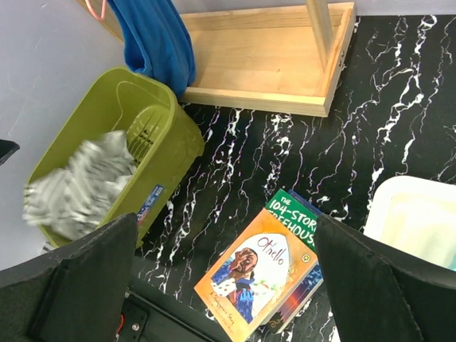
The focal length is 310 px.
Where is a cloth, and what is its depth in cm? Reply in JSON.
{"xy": [70, 200], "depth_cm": 69.4}
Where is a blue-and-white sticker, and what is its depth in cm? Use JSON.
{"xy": [152, 200], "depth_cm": 65.0}
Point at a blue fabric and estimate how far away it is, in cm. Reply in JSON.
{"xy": [158, 52], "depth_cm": 60.0}
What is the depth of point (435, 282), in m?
0.068
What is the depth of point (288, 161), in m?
0.633
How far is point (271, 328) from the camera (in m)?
0.545
